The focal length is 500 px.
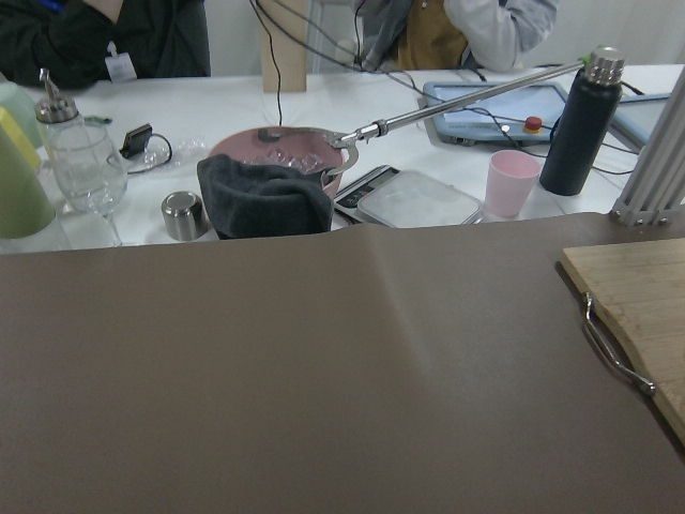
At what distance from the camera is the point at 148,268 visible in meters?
0.53

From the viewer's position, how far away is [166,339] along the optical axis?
1.524ft

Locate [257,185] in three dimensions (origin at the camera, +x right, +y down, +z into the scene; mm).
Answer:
(-116, -100, 673)

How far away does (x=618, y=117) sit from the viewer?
3.245 ft

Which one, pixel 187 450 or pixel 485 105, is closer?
pixel 187 450

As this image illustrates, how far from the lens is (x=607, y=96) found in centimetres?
71.4

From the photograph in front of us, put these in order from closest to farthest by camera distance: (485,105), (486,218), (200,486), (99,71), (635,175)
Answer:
(200,486) < (635,175) < (486,218) < (485,105) < (99,71)

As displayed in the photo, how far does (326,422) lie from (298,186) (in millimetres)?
322

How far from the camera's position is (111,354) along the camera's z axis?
0.45 m

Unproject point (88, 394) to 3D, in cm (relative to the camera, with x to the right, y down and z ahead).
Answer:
(-21.6, 11.4, 42.2)

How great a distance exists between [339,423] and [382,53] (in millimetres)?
1242

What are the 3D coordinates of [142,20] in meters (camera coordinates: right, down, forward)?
(-0.455, -0.543, 1.129)

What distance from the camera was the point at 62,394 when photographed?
1.379 ft

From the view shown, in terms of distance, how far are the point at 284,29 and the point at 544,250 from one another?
698 millimetres

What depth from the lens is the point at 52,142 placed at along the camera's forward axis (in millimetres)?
543

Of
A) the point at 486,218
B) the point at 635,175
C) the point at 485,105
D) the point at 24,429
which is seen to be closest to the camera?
the point at 24,429

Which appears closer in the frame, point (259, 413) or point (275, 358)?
point (259, 413)

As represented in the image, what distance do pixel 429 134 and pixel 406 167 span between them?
0.446ft

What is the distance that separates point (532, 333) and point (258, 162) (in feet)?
1.53

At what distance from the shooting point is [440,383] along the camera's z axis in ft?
1.45

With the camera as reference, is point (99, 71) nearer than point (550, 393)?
No

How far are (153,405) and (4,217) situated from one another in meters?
0.32

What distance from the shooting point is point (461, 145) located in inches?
36.97
